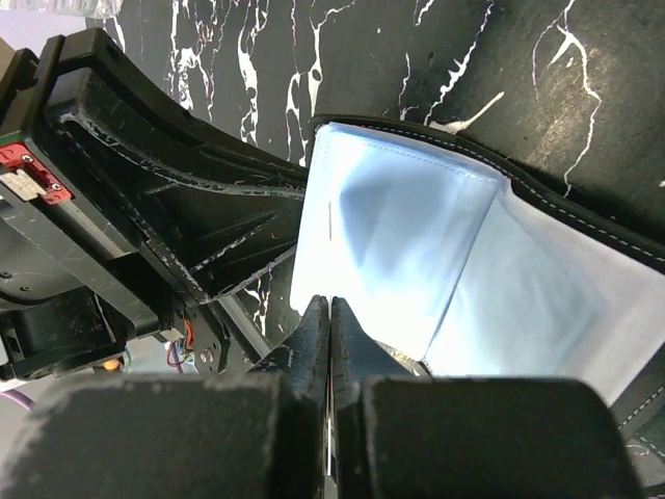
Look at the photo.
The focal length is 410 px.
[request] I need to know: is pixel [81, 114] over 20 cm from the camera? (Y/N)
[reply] N
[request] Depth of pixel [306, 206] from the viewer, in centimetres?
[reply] 16.4 cm
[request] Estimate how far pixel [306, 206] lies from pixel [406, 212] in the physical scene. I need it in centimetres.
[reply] 4.0 cm
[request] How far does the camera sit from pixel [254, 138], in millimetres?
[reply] 258 mm
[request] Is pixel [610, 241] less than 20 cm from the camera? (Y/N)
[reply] Y
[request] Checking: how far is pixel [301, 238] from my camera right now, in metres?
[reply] 0.171 m
